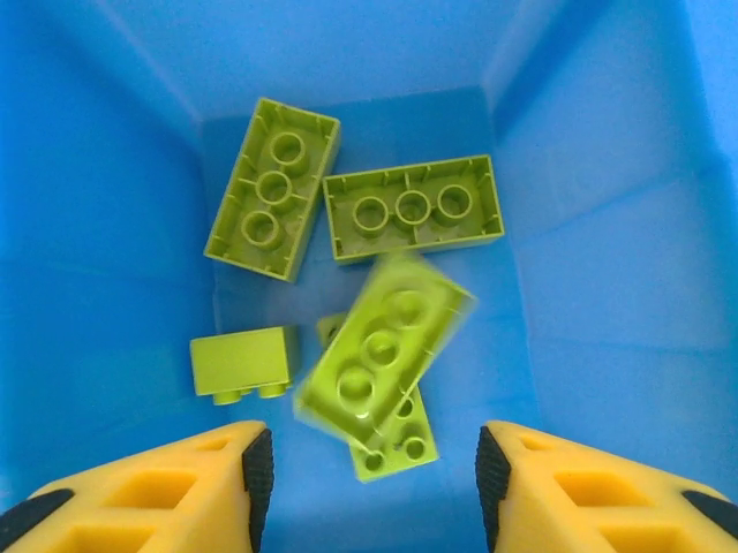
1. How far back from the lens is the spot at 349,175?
166 millimetres.
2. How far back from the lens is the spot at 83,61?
115 millimetres.
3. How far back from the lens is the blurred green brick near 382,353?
157 millimetres.
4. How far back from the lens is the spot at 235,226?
171 millimetres.
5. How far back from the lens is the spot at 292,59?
157 millimetres.
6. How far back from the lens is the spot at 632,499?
65 millimetres.
